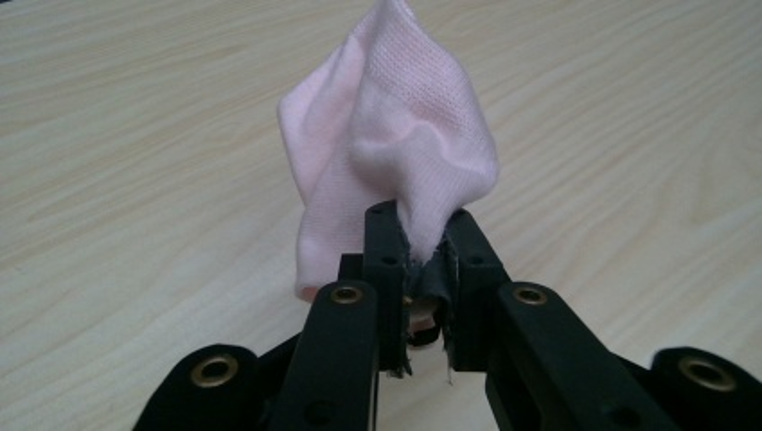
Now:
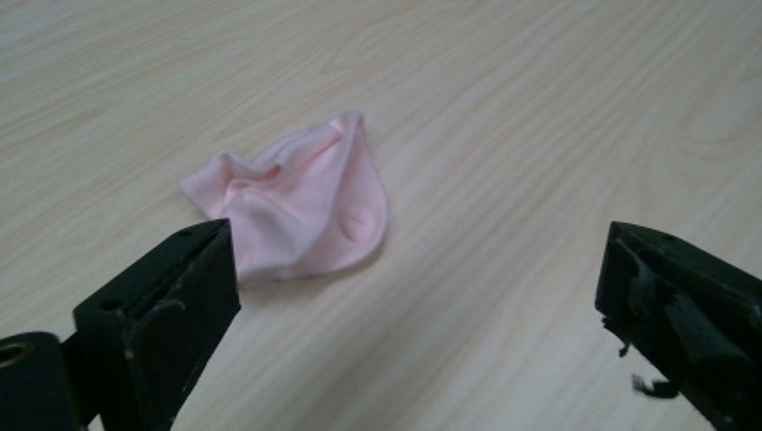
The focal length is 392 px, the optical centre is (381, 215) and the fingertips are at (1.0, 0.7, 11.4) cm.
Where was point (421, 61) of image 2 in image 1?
[511, 43]
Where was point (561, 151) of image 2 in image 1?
[630, 131]
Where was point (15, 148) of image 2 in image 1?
[177, 65]
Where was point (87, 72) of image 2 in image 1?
[234, 17]
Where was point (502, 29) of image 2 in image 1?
[588, 25]
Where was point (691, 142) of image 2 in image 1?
[756, 141]
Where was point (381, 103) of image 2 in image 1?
[473, 70]
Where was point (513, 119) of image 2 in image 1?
[588, 99]
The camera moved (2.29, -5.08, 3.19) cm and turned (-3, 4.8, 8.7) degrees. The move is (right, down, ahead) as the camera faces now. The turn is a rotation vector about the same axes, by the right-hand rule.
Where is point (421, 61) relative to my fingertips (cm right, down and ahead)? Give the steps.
Same point in image 1: (511, 43)
Lens distortion: small
Without the rotation = (511, 43) rotated by (3, -4.8, -8.7) degrees = (450, 6)
Disparity in y = 6 - 61 = -55 px
Pixels from centre = 6 - 215 = -209 px
Depth = (focal length * move down - pixels from centre * move ahead) / disparity = (392 * (-5.08) - (-209) * 3.19) / (-55) = (-1991.36 - (-666.71)) / (-55) = -1324.65 / (-55) = 24.1 cm
Right of the camera = (x - centre x) * depth / focal length = (421 - 381) * 24.1 / 392 = 2.5 cm
Down from the camera = (y - centre y) * depth / focal length = (61 - 215) * 24.1 / 392 = -9.5 cm
From the fingertips = (right, down, depth) - fingertips = (2.5, -9.5, 24.1) - (1.0, 0.7, 11.4) = (1.5, -10.2, 12.7) cm
Would the fingertips close on that exact spot? no
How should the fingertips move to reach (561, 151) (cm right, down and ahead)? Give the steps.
Same point in image 1: (630, 131)
Lens distortion: small
Without the rotation = (630, 131) rotated by (3, -4.8, -8.7) degrees = (573, 80)
Disparity in y = 80 - 151 = -71 px
Pixels from centre = 80 - 215 = -135 px
Depth = (focal length * move down - pixels from centre * move ahead) / disparity = (392 * (-5.08) - (-135) * 3.19) / (-71) = (-1991.36 - (-430.65)) / (-71) = -1560.71 / (-71) = 22.0 cm
Right of the camera = (x - centre x) * depth / focal length = (561 - 381) * 22.0 / 392 = 10.1 cm
Down from the camera = (y - centre y) * depth / focal length = (151 - 215) * 22.0 / 392 = -3.6 cm
From the fingertips = (right, down, depth) - fingertips = (10.1, -3.6, 22.0) - (1.0, 0.7, 11.4) = (9.1, -4.3, 10.6) cm
Would the fingertips close on that exact spot? no
